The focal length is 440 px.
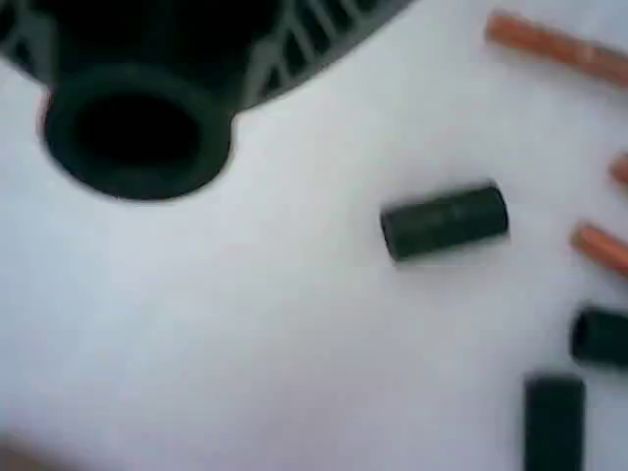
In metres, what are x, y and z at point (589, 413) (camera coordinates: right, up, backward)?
(0.176, -0.118, -0.295)

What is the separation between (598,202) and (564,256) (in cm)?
4.9

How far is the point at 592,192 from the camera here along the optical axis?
32.1cm

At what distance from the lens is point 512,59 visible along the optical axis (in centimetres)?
33.2

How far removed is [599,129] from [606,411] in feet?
0.658

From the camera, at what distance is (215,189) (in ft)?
0.972

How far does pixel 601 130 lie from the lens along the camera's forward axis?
329mm

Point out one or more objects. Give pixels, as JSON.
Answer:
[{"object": "black sleeve", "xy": [446, 223]}]

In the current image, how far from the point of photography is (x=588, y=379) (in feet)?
0.980

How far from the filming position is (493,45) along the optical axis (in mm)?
332

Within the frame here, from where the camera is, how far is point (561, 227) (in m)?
0.314

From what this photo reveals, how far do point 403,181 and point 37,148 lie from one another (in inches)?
9.62

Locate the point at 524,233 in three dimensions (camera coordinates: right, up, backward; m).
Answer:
(0.140, 0.002, -0.311)

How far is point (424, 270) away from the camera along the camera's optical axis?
299 mm
